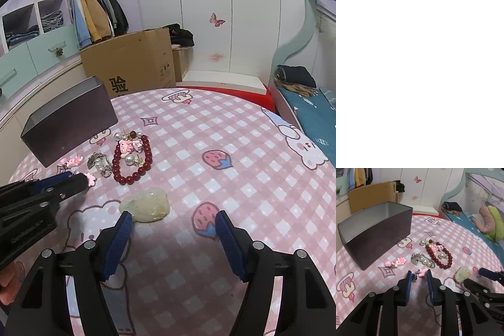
Q: Distance, the pale jade-like pendant near (145,205) to the point at (51,182) in cm? A rough figure will do.
A: Around 11 cm, point to point.
Q: Distance, the point at (243,191) to the point at (197,71) in cm? A rough figure will do.
A: Around 139 cm, point to point.
Q: Distance, the point at (170,198) to the point at (239,220) in cm? A rough figure will do.
A: Around 6 cm, point to point.
Q: Distance, the point at (246,54) to the point at (296,195) in cm? A rough figure will do.
A: Around 140 cm, point to point.
Q: Guess how far the point at (170,198) is from the lens. [cm] A rough figure will do.
A: Approximately 14 cm.
Q: What is the distance between the camera and the pale jade-like pendant near (145,205) in cm? A rough figure will do.
A: Looks like 13 cm.
Q: Along the viewing direction, how far away is the point at (296,195) in cm? A rough figure will do.
A: The point at (296,195) sits about 12 cm away.
Q: What's farther from the viewpoint: the point at (197,71) or the point at (239,220)?
A: Looks like the point at (197,71).
